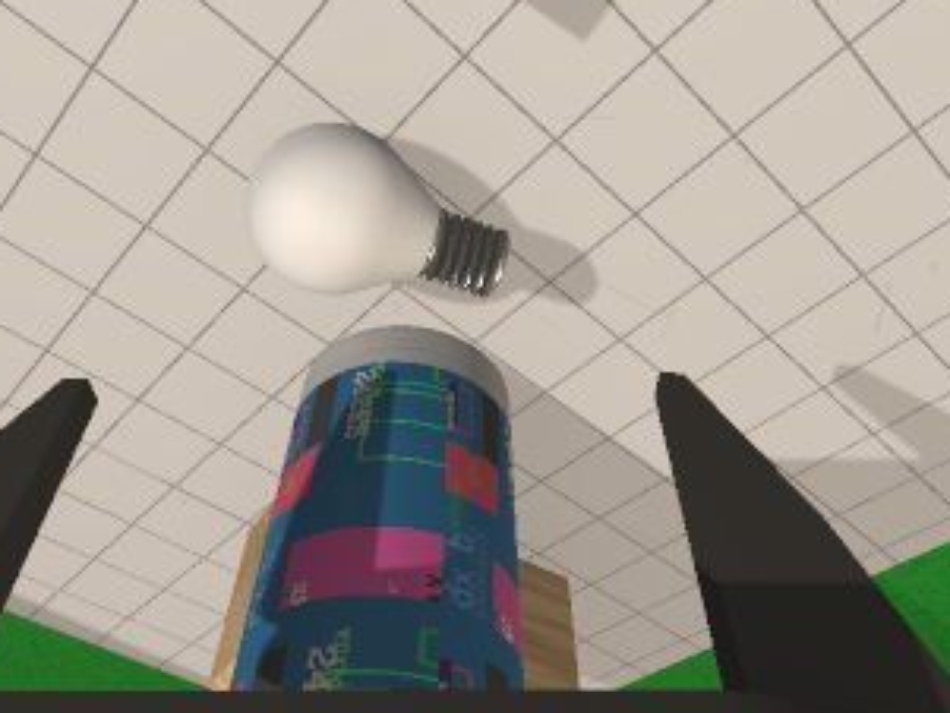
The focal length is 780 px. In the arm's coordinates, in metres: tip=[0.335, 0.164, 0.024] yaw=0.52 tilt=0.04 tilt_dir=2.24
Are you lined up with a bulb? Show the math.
Bulb: at (361, 219)
Where the gripper would land: (389, 271)
Offset right in the image ≈ -0.004 m
Offset up in the image ≈ 0.015 m
Image right, in the arm's axes = (cos(yaw), sin(yaw)) = (cos(0.52), sin(0.52)) = (0.868, 0.497)
Image up, in the arm's axes = (-sin(yaw), cos(yaw)) = (-0.497, 0.868)
Move = offset right × image right + offset up × image up = -0.004 × (0.868, 0.497) + 0.015 × (-0.497, 0.868) = (-0.011, 0.011) m
Target = tip + move = (0.335, 0.164) + (-0.011, 0.011) = (0.324, 0.175) m
Length of the move = √((-0.011)² + 0.011²) = 0.016 m
Lined up (within 0.02 m)? 0.016 < 0.02, so yes
